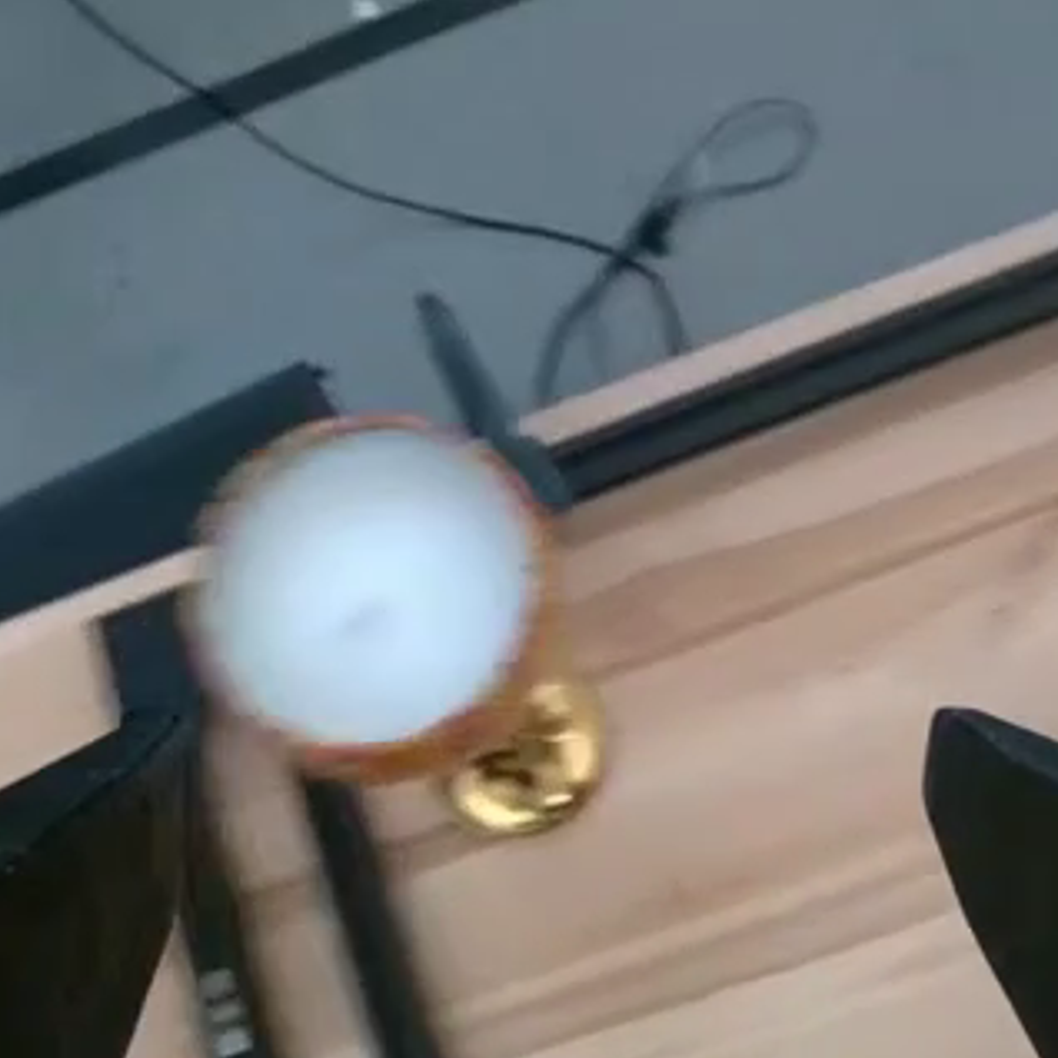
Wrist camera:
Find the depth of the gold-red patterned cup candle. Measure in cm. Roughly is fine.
The distance between the camera and the gold-red patterned cup candle comes out to 18 centimeters.
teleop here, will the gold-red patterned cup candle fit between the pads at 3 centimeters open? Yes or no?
no
